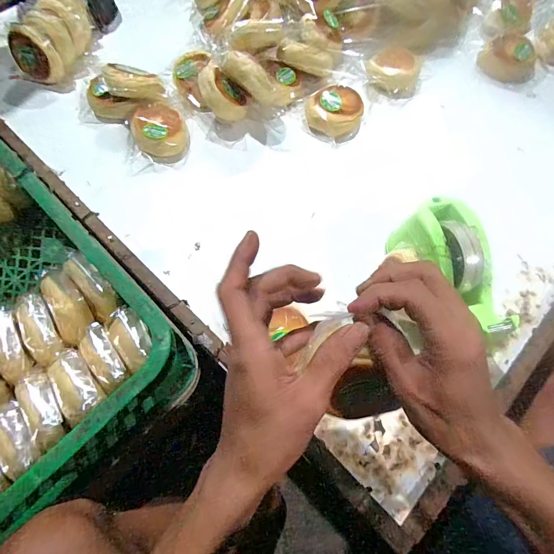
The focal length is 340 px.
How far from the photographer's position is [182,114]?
60.1 cm

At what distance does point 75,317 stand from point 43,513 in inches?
7.41

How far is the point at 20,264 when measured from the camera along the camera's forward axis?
0.52m

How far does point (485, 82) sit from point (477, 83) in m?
0.01

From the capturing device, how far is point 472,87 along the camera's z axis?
2.076 ft

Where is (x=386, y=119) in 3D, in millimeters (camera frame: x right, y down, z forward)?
(197, -285, 622)

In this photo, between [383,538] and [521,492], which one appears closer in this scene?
[521,492]

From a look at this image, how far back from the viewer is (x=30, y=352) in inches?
15.03

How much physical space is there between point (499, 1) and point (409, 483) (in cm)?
89.1

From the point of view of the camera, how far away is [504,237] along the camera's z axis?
52.7cm

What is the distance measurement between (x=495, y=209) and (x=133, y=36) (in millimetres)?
778

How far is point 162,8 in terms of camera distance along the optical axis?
76.1 centimetres

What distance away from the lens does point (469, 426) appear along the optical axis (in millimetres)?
210

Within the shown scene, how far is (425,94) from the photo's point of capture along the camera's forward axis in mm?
630

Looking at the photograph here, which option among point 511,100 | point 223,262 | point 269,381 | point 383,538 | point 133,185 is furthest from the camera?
point 511,100

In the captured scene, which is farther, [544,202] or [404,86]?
[404,86]

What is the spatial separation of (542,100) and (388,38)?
303 millimetres

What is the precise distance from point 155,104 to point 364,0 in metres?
0.44

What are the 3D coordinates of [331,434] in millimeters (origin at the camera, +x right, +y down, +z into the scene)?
(65, 188, 410)

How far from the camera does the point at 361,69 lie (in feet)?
2.06

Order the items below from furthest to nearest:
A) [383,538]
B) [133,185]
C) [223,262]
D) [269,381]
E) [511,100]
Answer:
[511,100]
[133,185]
[223,262]
[383,538]
[269,381]

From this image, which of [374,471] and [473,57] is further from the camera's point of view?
[473,57]

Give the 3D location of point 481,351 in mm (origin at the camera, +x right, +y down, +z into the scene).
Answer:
(129, 47, 218)
